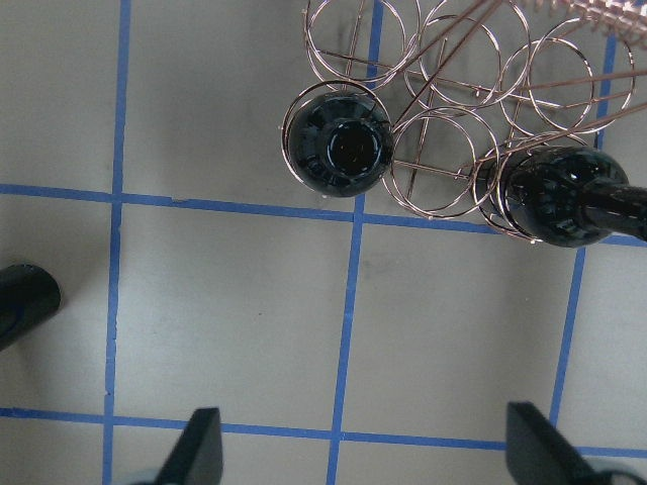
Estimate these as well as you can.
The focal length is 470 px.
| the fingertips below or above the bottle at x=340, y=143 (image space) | below |
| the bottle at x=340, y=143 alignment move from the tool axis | 1 cm left, 10 cm up |
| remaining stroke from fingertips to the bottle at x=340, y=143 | 6 cm |
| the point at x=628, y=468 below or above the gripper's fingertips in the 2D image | below |
